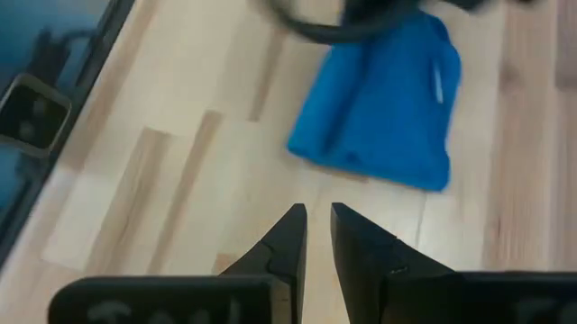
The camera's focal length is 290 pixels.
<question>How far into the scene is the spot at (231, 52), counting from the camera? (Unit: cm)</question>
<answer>25</answer>
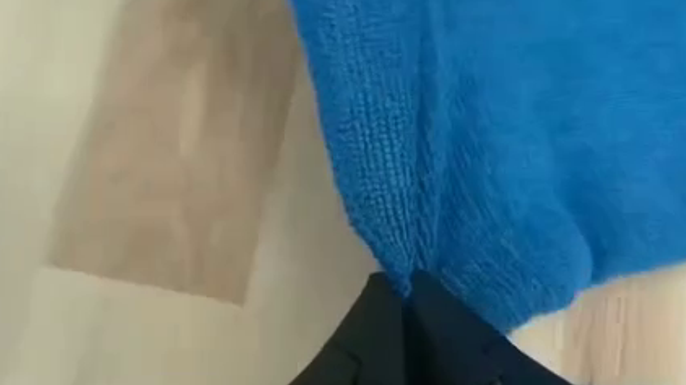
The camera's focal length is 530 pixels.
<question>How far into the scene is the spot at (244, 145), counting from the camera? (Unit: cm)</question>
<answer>14</answer>
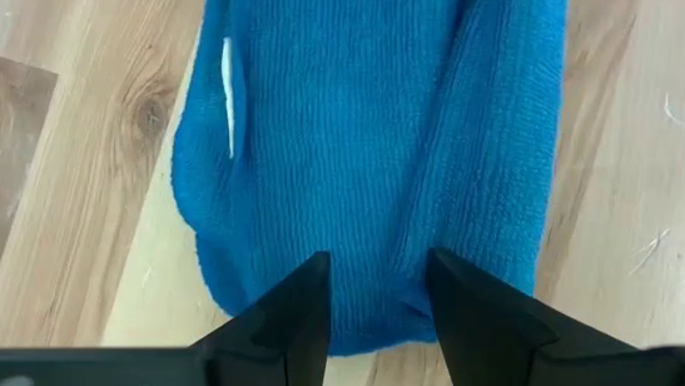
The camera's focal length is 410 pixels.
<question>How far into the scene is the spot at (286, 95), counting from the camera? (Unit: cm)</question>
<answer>12</answer>
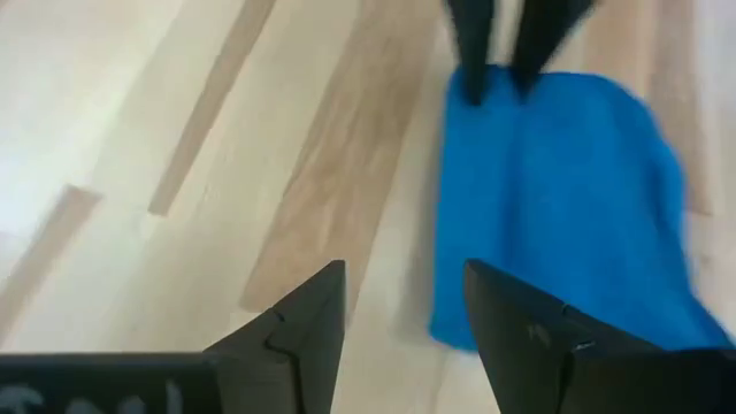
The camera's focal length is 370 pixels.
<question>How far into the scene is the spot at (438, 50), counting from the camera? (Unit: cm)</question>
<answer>21</answer>
